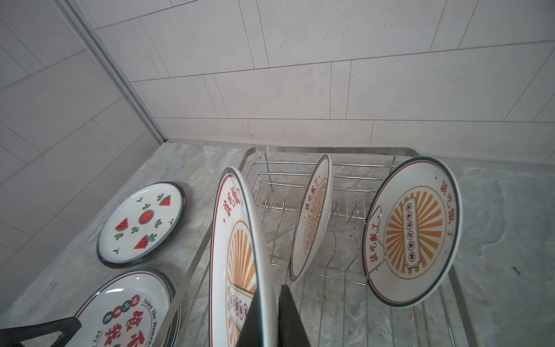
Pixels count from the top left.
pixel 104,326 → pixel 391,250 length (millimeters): 490
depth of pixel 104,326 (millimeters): 342
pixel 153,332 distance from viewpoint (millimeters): 320
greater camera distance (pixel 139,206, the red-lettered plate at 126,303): pixel 139,206
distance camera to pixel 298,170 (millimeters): 498
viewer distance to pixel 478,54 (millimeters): 312
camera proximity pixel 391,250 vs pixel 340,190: pixel 391,250
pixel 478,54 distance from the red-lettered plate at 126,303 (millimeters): 722
